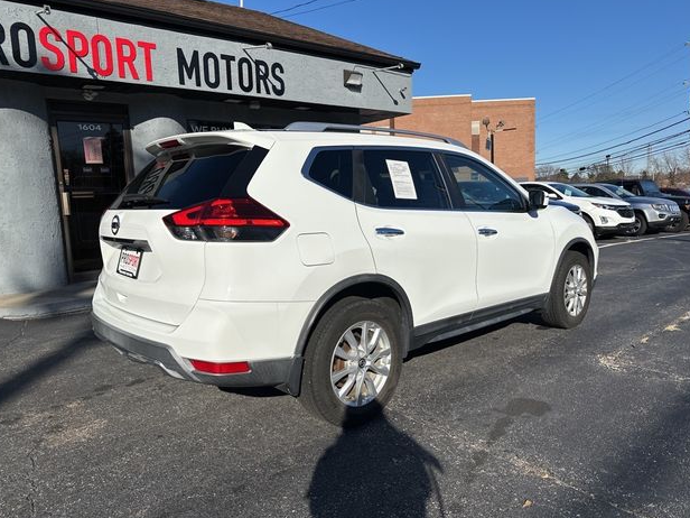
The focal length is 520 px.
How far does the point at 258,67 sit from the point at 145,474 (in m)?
7.42

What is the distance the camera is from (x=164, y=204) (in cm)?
303

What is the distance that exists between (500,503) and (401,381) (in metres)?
1.54

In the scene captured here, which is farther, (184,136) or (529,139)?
(529,139)

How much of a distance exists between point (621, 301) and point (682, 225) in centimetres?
1280

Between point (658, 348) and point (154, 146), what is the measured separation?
15.3 ft

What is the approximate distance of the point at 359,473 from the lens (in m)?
2.78

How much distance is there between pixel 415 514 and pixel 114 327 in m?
2.10

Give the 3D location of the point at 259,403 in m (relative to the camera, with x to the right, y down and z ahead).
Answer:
(-0.60, 1.01, 3.67)

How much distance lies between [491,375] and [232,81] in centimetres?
650

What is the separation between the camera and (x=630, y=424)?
3291 mm

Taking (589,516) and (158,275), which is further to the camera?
(158,275)

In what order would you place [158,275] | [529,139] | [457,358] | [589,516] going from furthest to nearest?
1. [529,139]
2. [457,358]
3. [158,275]
4. [589,516]

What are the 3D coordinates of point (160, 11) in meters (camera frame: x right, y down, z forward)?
(-2.69, -3.60, 7.60)

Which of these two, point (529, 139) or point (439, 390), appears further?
point (529, 139)

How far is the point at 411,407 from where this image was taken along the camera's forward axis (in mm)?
3572

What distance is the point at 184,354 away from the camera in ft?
9.21

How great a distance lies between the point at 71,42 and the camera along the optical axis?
6787 mm

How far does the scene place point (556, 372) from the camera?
419 centimetres

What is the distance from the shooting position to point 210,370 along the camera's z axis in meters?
2.78

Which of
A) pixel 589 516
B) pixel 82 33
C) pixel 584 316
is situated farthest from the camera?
pixel 82 33

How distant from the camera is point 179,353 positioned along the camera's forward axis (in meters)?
2.82

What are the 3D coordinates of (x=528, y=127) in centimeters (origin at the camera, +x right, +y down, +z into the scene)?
(1610, -1158, 4592)
